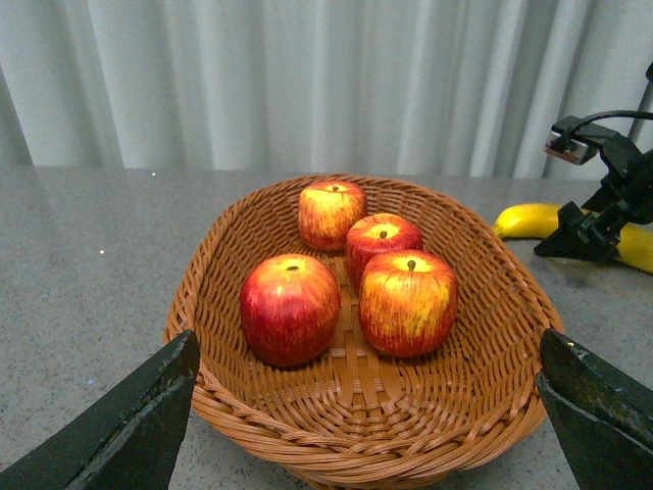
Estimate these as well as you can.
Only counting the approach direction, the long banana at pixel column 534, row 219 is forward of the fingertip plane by 14 inches.
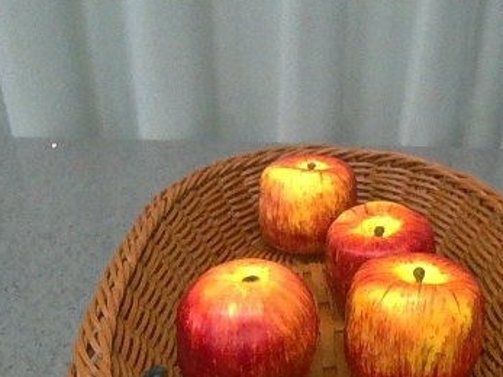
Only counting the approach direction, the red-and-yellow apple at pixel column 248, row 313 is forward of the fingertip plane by 5 inches.
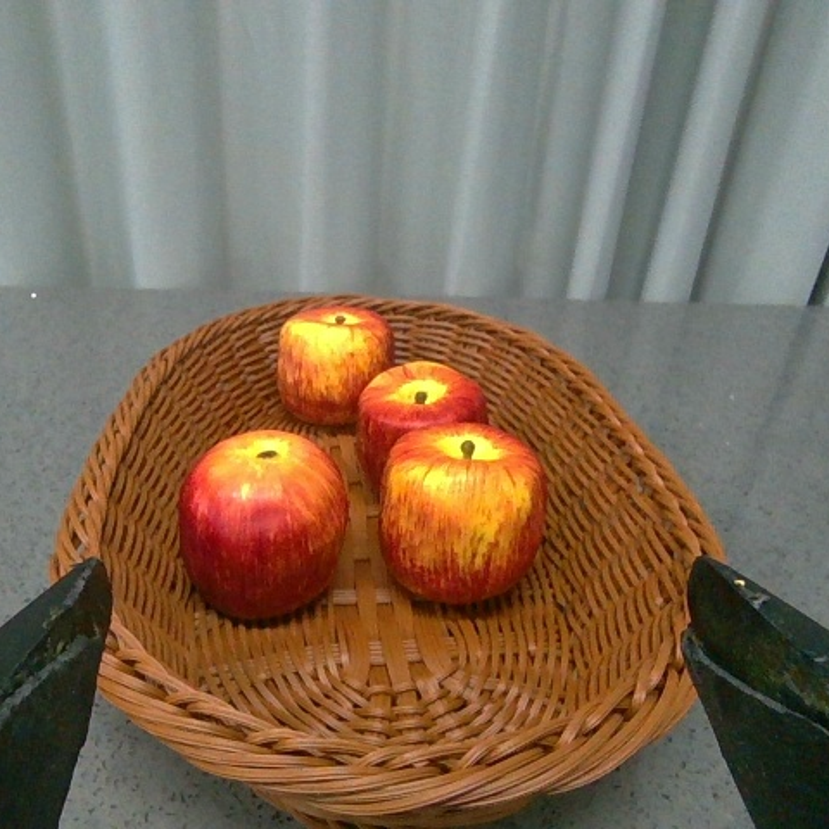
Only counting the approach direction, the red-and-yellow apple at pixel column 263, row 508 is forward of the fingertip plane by 5 inches.
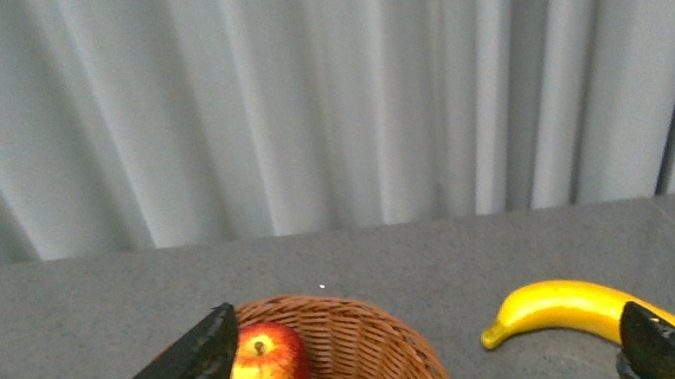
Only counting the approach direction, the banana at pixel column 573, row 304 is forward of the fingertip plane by 10 inches.
